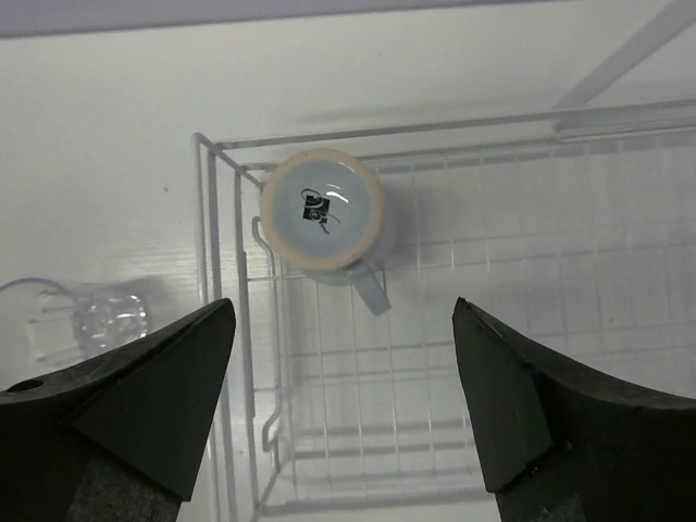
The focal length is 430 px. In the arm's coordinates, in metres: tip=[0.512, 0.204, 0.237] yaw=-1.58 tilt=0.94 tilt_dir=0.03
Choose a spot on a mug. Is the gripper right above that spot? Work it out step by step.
Mug: pixel (327, 216)
Spot straight below the gripper: (359, 300)
Gap right in the picture ≈ -0.015 m
Gap up in the picture ≈ 0.047 m
Picture right, in the arm's axes = (cos(yaw), sin(yaw)) = (cos(-1.58), sin(-1.58)) = (-0.009, -1.000)
Picture up, in the arm's axes = (-sin(yaw), cos(yaw)) = (1.000, -0.009)
Move = gap right × picture right + gap up × picture up = -0.015 × (-0.009, -1.000) + 0.047 × (1.000, -0.009) = (0.047, 0.015) m
New position = tip + move = (0.512, 0.204) + (0.047, 0.015) = (0.559, 0.219) m
Distance to move = √(0.047² + 0.015²) = 0.049 m
Lined up (within 0.02 m)? 0.049 ≥ 0.02, so no
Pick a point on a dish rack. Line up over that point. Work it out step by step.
Dish rack: pixel (561, 231)
Spot straight below the gripper: (359, 300)
Gap right in the picture ≈ 0.166 m
Gap up in the picture ≈ 0.057 m
Picture right, in the arm's axes = (cos(yaw), sin(yaw)) = (cos(-1.58), sin(-1.58)) = (-0.009, -1.000)
Picture up, in the arm's axes = (-sin(yaw), cos(yaw)) = (1.000, -0.009)
Move = gap right × picture right + gap up × picture up = 0.166 × (-0.009, -1.000) + 0.057 × (1.000, -0.009) = (0.056, -0.167) m
New position = tip + move = (0.512, 0.204) + (0.056, -0.167) = (0.568, 0.037) m
Distance to move = √(0.056² + (-0.167)²) = 0.176 m
Lined up before moving (within 0.02 m)? 0.176 ≥ 0.02, so no
